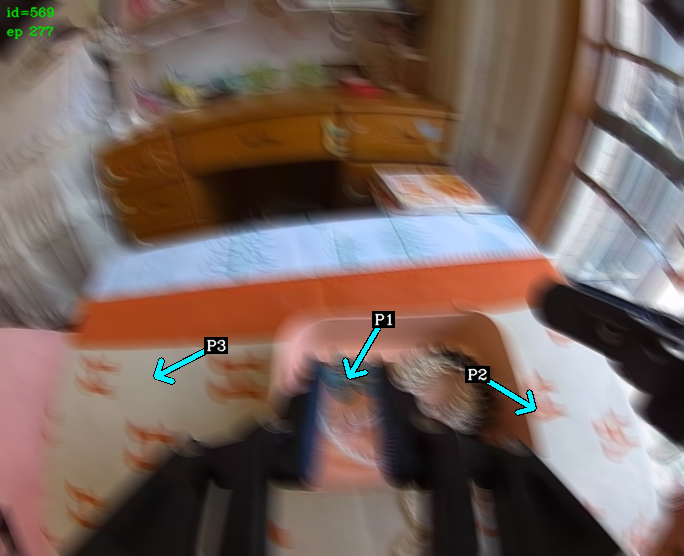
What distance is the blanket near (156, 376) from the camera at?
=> Close to 22.2 centimetres.
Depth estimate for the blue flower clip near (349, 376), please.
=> 18.0 centimetres, roughly.
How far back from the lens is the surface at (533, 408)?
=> I'd estimate 20.0 centimetres.
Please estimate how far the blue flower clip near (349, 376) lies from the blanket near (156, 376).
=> I get 18.8 centimetres.
